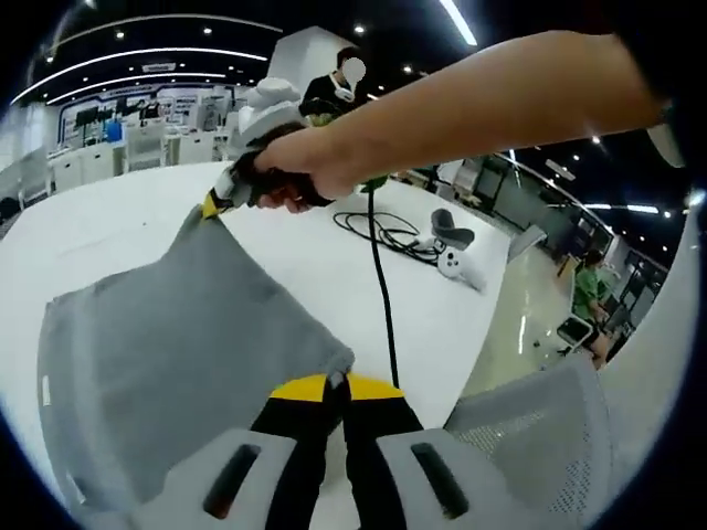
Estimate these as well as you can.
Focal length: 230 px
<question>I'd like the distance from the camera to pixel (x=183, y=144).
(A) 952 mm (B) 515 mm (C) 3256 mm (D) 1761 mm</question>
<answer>(D) 1761 mm</answer>
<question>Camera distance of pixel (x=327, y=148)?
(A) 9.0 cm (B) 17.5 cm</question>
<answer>(B) 17.5 cm</answer>
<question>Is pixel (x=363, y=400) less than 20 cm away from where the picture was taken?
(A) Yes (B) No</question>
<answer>(A) Yes</answer>
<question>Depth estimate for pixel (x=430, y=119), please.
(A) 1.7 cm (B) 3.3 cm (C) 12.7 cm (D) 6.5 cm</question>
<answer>(C) 12.7 cm</answer>
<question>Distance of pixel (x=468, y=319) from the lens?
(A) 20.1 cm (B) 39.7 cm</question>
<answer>(B) 39.7 cm</answer>
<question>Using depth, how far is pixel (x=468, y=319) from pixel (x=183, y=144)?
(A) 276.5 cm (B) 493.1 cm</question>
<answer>(A) 276.5 cm</answer>
